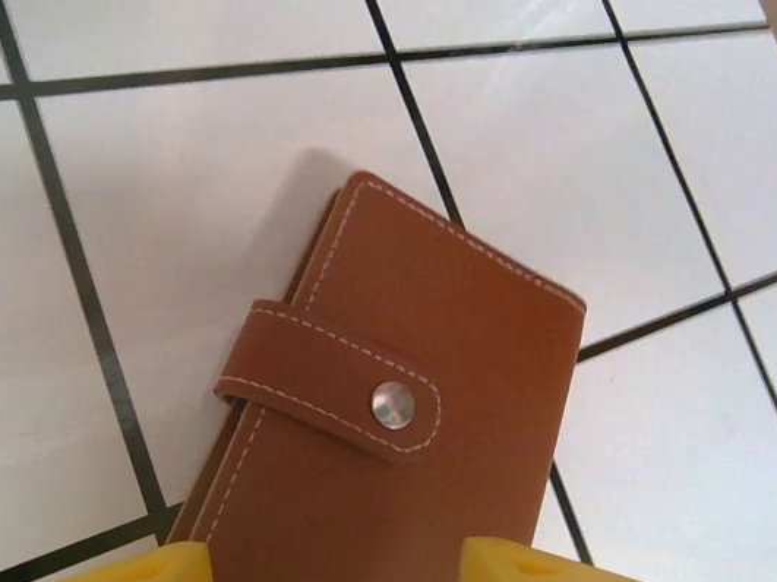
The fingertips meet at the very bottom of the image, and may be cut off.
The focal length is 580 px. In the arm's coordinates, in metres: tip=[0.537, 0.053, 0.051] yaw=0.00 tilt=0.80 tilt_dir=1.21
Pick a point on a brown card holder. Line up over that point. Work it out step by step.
Brown card holder: at (334, 515)
Spot straight below the gripper: (302, 562)
Gap right in the image: about 0.007 m
Gap up in the image: about 0.009 m
Image right, in the arm's axes = (cos(yaw), sin(yaw)) = (cos(0.00), sin(0.00)) = (1.000, 0.000)
Image up, in the arm's axes = (-sin(yaw), cos(yaw)) = (0.000, 1.000)
Move = gap right * image right + gap up * image up = 0.007 * (1.000, 0.000) + 0.009 * (0.000, 1.000) = (0.007, 0.009) m
New position = tip + move = (0.537, 0.053) + (0.007, 0.009) = (0.544, 0.062) m
Distance to move = sqrt(0.007^2 + 0.009^2) = 0.011 m
Already lined up (within 0.02 m)? 0.011 < 0.02, so yes
